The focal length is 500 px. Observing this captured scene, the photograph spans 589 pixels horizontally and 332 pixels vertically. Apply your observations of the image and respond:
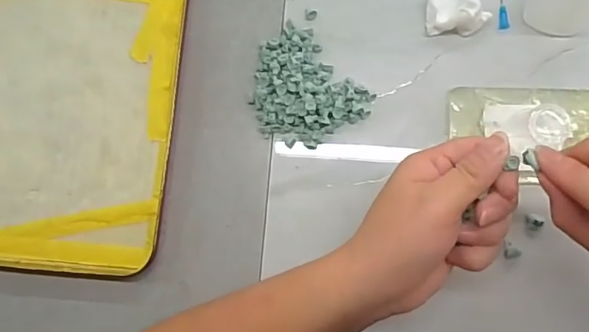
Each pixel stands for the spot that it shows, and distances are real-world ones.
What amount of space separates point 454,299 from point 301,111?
17.3 cm

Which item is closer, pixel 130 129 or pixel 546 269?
pixel 546 269

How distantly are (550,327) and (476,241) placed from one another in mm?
119

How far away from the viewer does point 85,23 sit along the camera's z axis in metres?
0.402

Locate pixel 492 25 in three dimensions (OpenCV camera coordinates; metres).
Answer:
(0.149, -0.105, 0.368)

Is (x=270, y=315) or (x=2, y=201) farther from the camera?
(x=2, y=201)

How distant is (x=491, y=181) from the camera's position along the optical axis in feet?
0.861

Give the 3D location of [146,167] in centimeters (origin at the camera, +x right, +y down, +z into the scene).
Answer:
(-11.0, 0.1, 38.4)

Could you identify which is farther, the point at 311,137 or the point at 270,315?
the point at 311,137

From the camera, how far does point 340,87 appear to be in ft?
1.212

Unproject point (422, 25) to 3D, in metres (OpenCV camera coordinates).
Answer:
(0.098, -0.106, 0.374)

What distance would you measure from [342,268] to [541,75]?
216mm

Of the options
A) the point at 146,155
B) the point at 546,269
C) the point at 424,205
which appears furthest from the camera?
the point at 146,155

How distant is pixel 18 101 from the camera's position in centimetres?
40.8

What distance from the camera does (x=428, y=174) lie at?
0.271m

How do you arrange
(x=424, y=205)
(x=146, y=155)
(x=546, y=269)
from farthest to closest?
(x=146, y=155) > (x=546, y=269) > (x=424, y=205)

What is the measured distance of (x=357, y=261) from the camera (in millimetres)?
269

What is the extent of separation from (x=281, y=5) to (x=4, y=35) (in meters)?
0.217

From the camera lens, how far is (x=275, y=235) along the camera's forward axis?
0.371 metres

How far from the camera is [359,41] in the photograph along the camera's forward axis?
0.381m

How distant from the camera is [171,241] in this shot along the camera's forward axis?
1.233ft

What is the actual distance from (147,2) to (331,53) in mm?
147

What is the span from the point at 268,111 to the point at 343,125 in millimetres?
56
